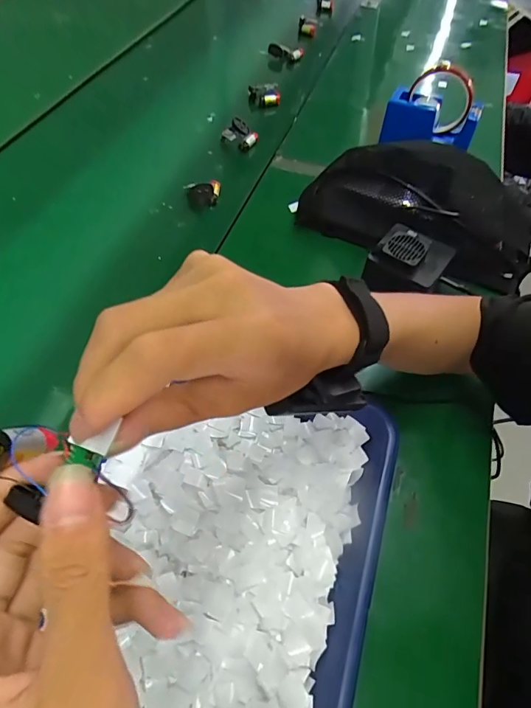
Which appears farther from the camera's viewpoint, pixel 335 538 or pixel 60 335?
pixel 60 335

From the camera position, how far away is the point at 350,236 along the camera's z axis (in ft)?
1.741

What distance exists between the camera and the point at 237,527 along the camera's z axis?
326 mm

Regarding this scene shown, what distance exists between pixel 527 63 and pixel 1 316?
2117 millimetres

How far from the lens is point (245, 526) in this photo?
327mm

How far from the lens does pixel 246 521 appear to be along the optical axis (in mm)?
329

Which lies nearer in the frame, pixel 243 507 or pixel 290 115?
pixel 243 507

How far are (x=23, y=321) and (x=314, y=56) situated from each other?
775 mm

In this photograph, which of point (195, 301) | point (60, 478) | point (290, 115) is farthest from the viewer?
point (290, 115)

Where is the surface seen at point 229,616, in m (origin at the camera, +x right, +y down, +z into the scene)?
(-0.026, 0.188, 0.294)

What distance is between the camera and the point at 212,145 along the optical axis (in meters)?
0.665

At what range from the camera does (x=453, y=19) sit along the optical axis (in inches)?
39.37

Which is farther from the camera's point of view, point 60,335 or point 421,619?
point 60,335

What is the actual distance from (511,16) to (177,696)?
2030 mm

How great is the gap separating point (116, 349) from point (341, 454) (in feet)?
0.867

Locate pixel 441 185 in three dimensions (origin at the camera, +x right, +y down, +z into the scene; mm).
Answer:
(225, -216, 527)

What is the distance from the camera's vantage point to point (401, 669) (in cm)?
29.7

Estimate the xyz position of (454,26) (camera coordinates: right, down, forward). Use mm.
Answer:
(467, -808, 1018)

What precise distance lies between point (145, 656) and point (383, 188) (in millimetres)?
522

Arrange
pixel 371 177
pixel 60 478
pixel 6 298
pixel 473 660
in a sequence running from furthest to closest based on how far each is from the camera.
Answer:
pixel 6 298, pixel 371 177, pixel 473 660, pixel 60 478

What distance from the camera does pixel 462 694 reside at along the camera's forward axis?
0.940 feet

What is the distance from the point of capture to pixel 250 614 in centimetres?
29.5

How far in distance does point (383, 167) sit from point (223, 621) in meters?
0.504
